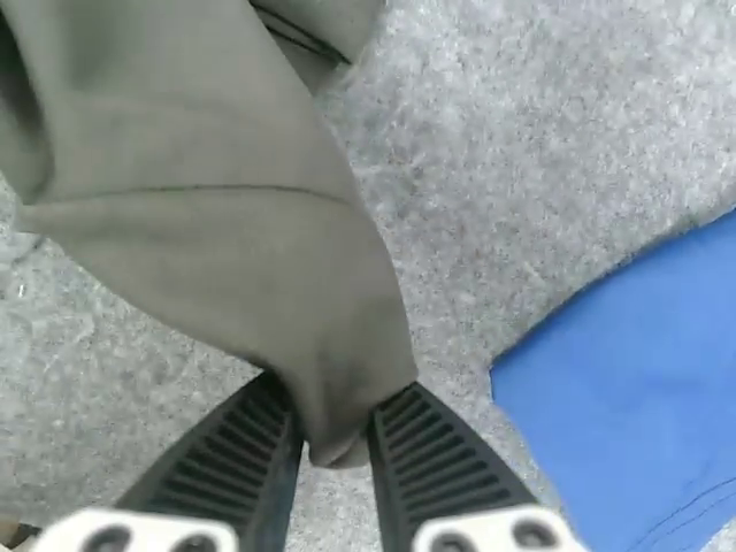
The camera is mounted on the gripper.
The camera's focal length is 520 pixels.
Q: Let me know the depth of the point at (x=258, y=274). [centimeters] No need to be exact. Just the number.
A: 13
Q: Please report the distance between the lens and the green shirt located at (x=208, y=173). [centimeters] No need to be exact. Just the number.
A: 14
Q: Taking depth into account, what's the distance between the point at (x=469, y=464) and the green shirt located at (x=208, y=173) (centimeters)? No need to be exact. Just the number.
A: 9
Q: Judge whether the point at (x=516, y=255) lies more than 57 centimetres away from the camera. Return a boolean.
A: False
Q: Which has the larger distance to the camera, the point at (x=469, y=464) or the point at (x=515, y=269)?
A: point at (x=515, y=269)
